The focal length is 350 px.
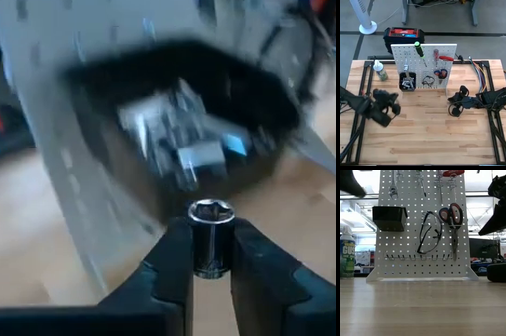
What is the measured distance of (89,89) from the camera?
21.1 cm

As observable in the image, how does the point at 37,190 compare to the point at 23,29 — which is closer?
the point at 23,29

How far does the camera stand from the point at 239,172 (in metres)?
0.183

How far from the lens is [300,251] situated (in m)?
0.368

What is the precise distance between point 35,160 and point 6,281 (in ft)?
0.553

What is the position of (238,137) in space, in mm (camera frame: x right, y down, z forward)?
(40, -17, 196)

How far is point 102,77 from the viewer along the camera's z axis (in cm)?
21.6

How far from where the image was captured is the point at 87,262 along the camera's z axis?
1.087 ft

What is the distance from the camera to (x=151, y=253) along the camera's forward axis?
8.1 cm

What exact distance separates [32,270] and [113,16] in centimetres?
25.8

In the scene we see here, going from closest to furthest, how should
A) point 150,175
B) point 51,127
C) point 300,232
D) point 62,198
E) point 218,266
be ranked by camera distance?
1. point 218,266
2. point 150,175
3. point 51,127
4. point 62,198
5. point 300,232

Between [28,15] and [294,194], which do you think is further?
[294,194]

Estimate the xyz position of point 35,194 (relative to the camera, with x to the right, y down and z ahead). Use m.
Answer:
(-0.156, 0.031, 0.420)

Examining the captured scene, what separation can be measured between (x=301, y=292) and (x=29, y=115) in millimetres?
193

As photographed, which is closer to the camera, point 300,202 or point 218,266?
point 218,266

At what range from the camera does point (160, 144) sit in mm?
192

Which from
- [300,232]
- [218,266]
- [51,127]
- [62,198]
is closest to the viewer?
[218,266]

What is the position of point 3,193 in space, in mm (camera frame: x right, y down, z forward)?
(-195, 30, 421)

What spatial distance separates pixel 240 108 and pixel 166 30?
7.7 centimetres

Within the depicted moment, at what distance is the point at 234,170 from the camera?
181 mm

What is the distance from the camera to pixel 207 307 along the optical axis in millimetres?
325

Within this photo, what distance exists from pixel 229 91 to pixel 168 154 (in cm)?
6.4

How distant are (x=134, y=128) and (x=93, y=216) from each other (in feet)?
0.421
